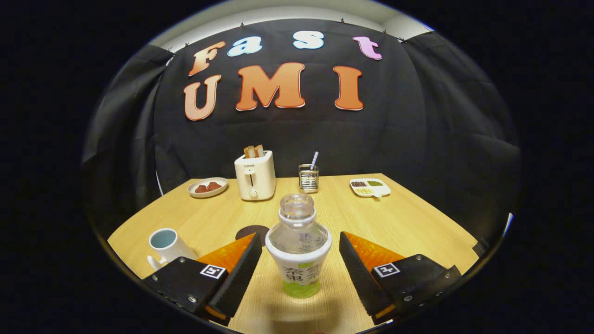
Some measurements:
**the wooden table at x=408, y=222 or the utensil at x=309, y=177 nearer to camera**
Of the wooden table at x=408, y=222 and the utensil at x=309, y=177, the camera is closer to the wooden table.

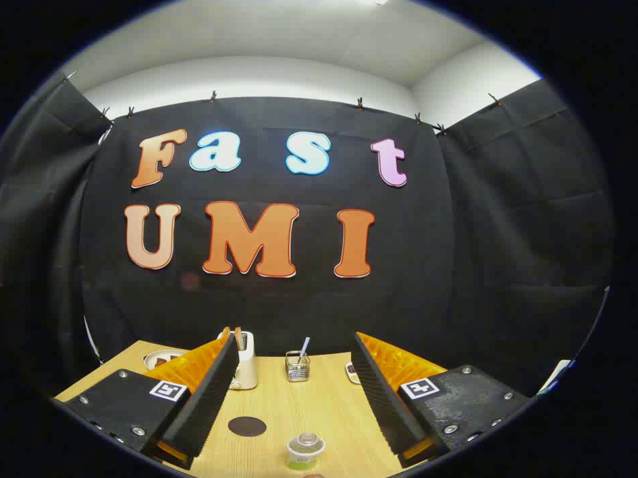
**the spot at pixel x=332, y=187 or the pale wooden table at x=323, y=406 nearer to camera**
Of the spot at pixel x=332, y=187 and the pale wooden table at x=323, y=406, the camera is closer to the pale wooden table at x=323, y=406.

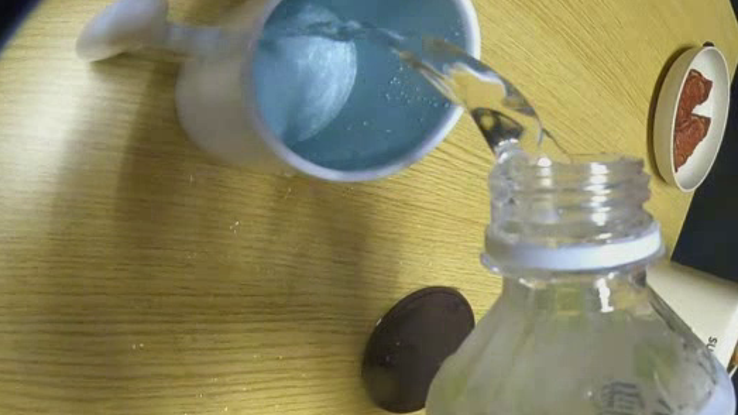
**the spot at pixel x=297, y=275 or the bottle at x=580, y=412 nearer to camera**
Of the spot at pixel x=297, y=275 and the bottle at x=580, y=412, the camera is closer to the bottle at x=580, y=412.

